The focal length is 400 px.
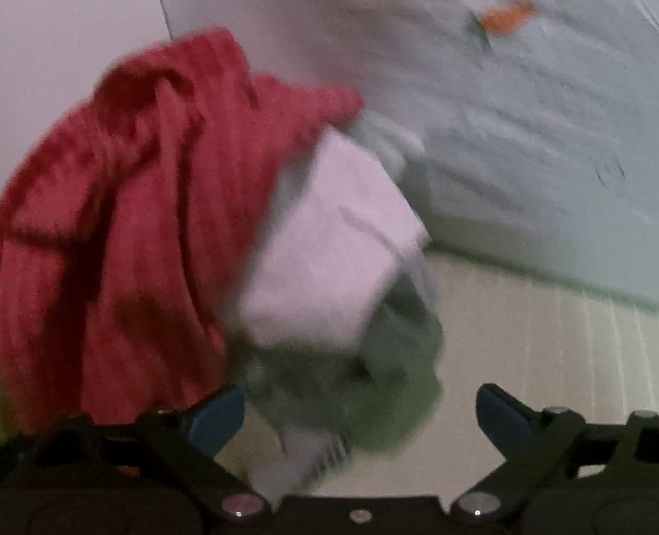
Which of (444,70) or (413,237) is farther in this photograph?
(444,70)

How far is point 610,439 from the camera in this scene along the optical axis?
6.6cm

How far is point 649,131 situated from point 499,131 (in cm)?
13.3

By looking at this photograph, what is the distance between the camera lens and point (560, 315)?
0.41 m

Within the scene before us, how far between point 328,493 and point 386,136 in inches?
12.86

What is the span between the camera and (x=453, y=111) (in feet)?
1.07

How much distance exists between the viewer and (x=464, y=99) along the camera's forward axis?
0.31 metres

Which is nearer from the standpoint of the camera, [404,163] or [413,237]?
[413,237]

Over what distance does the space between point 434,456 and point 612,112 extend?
32.2cm

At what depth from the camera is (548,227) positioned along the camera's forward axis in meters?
0.35

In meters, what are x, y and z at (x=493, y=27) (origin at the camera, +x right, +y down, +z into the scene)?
(0.123, -0.189, 0.255)

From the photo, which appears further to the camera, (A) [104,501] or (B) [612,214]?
(B) [612,214]

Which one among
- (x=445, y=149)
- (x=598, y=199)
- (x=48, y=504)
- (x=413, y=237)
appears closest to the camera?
(x=48, y=504)

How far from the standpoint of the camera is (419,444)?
0.32 metres

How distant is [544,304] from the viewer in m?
0.42

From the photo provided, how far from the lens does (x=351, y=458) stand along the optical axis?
31.6 centimetres

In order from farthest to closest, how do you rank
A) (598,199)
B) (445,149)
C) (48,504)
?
(445,149) → (598,199) → (48,504)

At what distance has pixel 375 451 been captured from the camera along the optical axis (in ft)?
1.04

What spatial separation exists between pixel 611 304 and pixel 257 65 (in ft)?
1.55

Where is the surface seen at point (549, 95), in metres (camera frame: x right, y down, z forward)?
(0.172, -0.141, 0.266)

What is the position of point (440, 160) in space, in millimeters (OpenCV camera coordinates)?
(105, -103, 366)

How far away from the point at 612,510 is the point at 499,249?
0.39 meters

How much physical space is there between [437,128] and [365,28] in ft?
0.37
